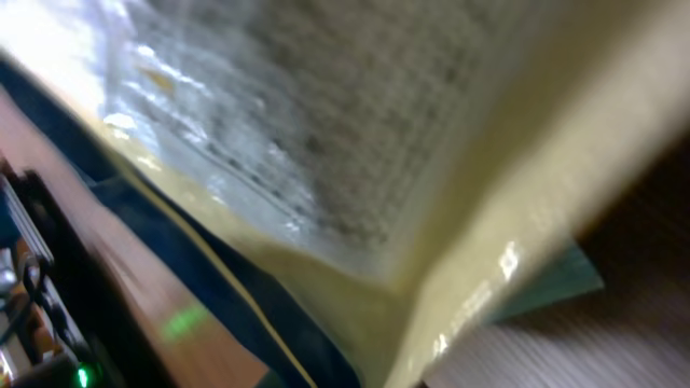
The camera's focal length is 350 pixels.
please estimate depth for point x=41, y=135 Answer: Approximately 0.264m.
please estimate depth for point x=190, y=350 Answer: Approximately 0.203m.
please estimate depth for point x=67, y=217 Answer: Approximately 0.284m.
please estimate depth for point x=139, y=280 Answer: Approximately 0.222m.
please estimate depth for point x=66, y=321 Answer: Approximately 0.259m.
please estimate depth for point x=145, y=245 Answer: Approximately 0.200m.
